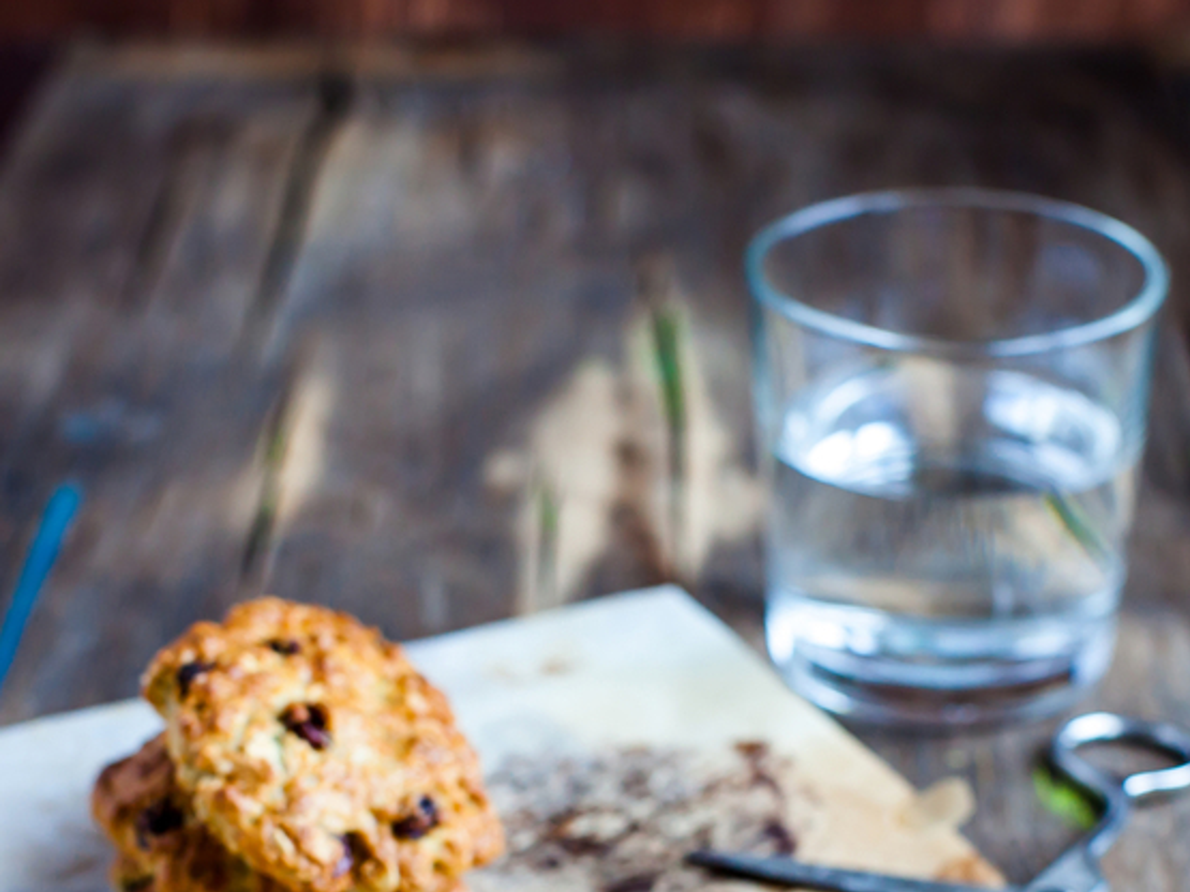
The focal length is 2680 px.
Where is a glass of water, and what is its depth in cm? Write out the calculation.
Position in the image: (948, 449)
Edges: (931, 723), (965, 191)
Apparent size = sqrt((965 - 931)^2 + (723 - 191)^2) = 533 px
Real size: about 11.7 cm
Depth = focal length * real size / apparent size = 2680 * 11.7 / 533 = 58.8 cm
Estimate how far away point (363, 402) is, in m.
0.713
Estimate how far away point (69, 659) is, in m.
0.596
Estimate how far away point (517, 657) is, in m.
0.579
